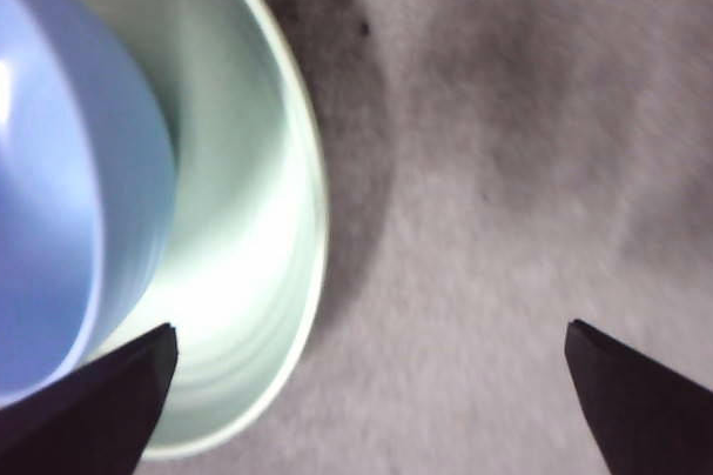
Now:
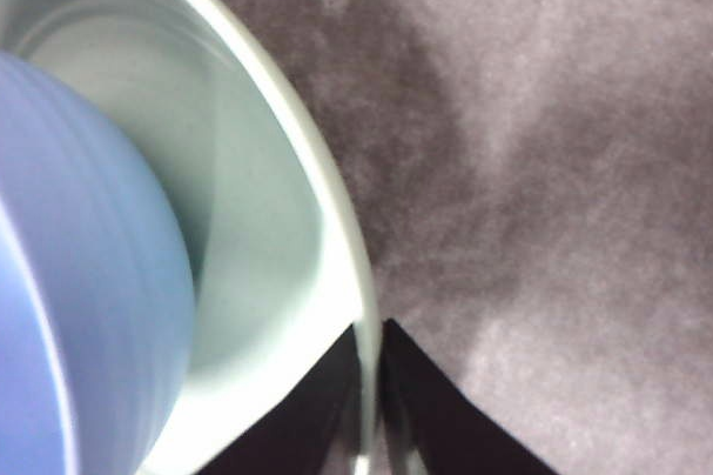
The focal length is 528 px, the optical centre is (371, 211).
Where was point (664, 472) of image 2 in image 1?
[202, 122]
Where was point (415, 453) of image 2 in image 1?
on the gripper
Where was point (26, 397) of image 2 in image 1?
out of view
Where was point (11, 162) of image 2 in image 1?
out of view
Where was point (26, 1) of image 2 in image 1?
out of view
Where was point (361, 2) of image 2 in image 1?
out of view
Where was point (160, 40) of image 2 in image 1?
out of view
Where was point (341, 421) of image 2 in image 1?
on the gripper
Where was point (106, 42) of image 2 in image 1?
out of view
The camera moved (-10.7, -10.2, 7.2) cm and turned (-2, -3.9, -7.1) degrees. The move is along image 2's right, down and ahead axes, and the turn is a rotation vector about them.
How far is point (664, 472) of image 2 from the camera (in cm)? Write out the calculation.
Match in image 1: (202, 122)
Lens distortion: small
Corrected for the turn = (202, 122) rotated by (2, 3.9, 7.1) degrees = (253, 87)
Shift in x = 253 - 664 = -411 px
Pixels from centre = 253 - 371 = -118 px
Depth = (focal length * move right - pixels from centre * move ahead) / shift = (528 * (-10.7) - (-118) * 7.2) / (-411) = (-5649.6 - (-849.6)) / (-411) = -4800 / (-411) = 11.7 cm
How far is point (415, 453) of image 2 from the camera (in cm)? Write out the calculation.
Match in image 1: it moves with the camera, so can't triangulate
Depth by eye: about 7.9 cm
